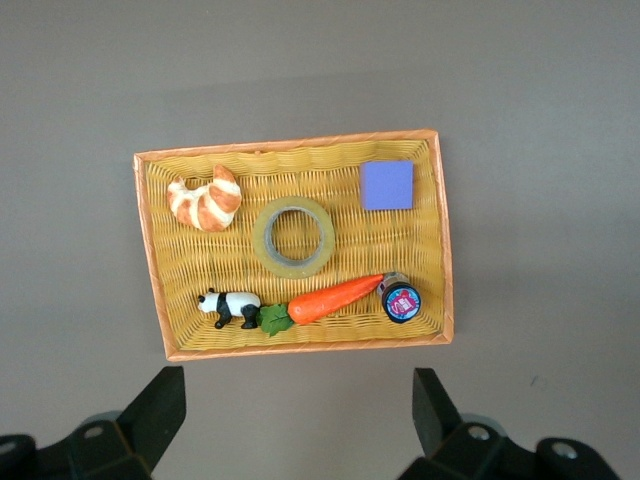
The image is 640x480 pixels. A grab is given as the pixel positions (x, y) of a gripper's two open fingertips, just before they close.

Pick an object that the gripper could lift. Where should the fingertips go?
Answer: [[258, 206], [283, 226]]

